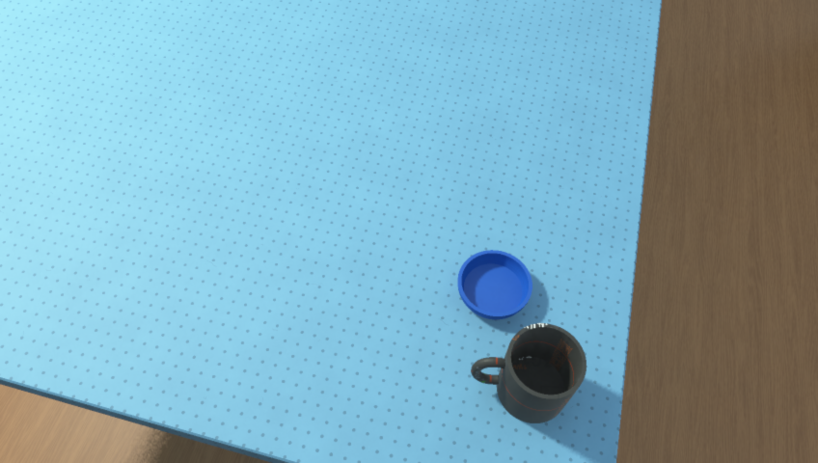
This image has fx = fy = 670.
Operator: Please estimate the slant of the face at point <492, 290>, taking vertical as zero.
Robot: 90°.
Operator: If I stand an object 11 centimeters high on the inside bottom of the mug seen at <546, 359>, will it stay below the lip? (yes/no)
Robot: No.
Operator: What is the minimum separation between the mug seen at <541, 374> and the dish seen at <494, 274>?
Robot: 4 centimeters.
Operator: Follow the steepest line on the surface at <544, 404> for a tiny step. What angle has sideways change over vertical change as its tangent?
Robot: 0°.
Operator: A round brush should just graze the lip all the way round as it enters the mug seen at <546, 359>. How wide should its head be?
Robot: 7 centimeters.
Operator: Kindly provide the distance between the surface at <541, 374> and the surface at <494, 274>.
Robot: 13 centimeters.
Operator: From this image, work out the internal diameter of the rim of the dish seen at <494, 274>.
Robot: 7 centimeters.
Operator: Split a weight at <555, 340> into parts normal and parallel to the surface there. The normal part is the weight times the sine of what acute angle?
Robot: 0°.
